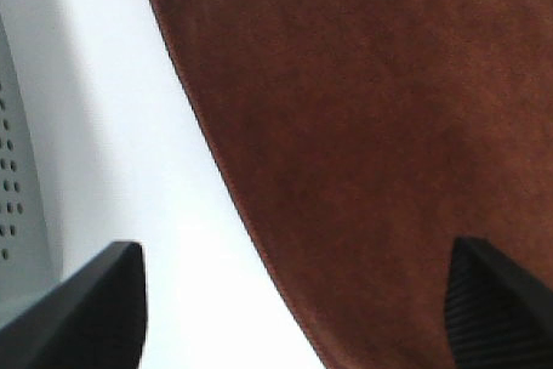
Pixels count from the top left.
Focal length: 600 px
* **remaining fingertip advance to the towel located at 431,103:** 21 centimetres.
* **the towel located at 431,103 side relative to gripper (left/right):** Right.
